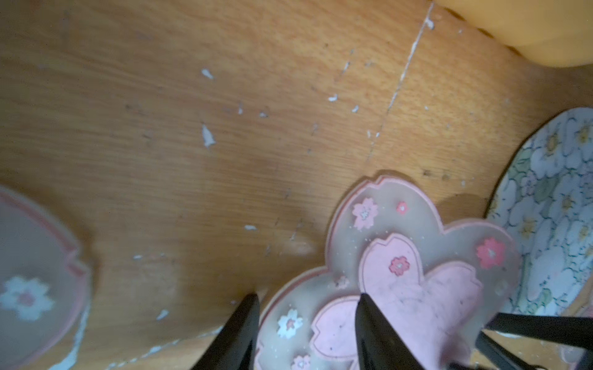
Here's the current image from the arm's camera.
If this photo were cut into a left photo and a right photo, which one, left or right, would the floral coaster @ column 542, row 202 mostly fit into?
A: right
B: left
A

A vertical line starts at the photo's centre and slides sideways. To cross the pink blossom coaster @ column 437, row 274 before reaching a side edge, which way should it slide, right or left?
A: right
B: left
A

